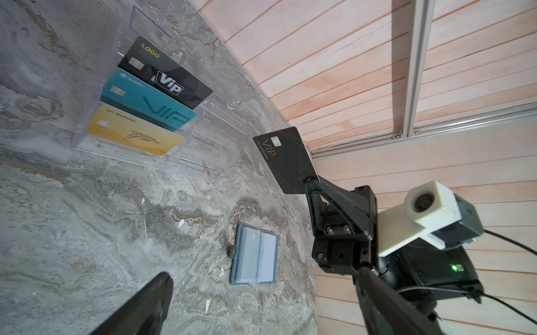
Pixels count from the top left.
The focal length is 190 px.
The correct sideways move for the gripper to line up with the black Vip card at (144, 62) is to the left.
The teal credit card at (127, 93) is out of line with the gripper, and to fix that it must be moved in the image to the right.
